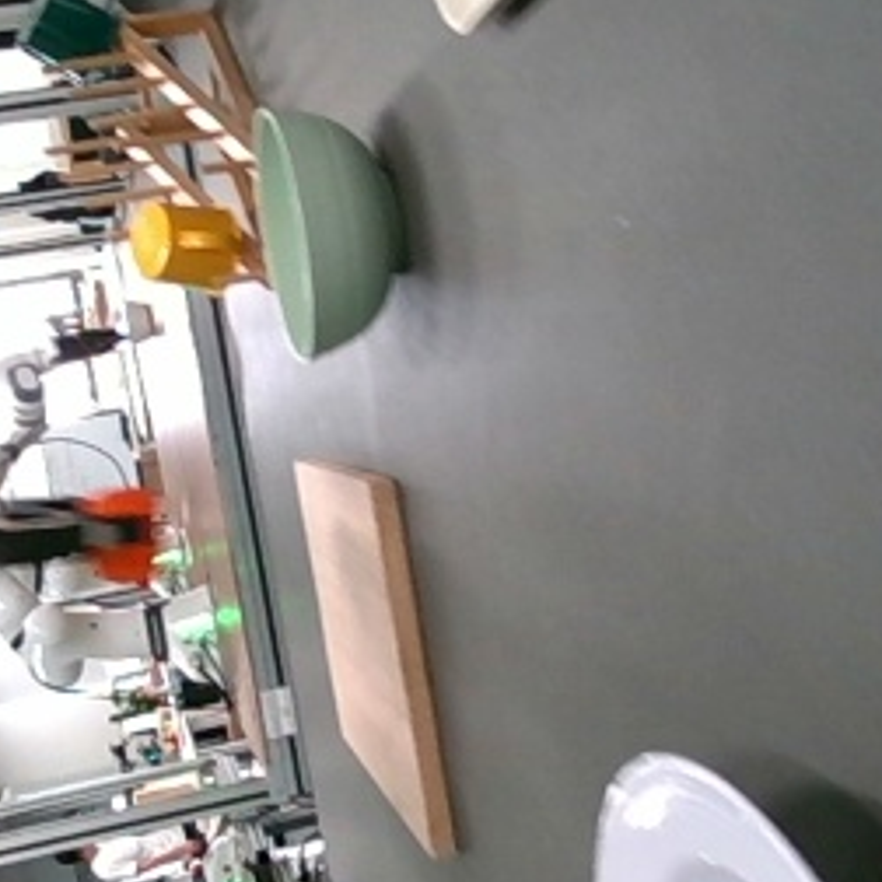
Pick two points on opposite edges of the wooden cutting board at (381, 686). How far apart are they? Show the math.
True span ≈ 24.5 cm
Opposite edges: (345, 470), (404, 822)
Span in the image = √((404 − 345)² + (822 − 470)²) = 357 px
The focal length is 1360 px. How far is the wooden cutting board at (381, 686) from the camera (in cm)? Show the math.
Depth = focal length × true span / span in the image = 1360 × 24.5 / 357 = 93.3 cm
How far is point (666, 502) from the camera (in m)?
0.42
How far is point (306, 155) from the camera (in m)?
0.67
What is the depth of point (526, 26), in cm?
46.8
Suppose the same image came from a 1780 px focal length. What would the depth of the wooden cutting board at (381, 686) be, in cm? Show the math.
Depth = focal length × true span / span in the image = 1780 × 24.5 / 357 = 122.2 cm
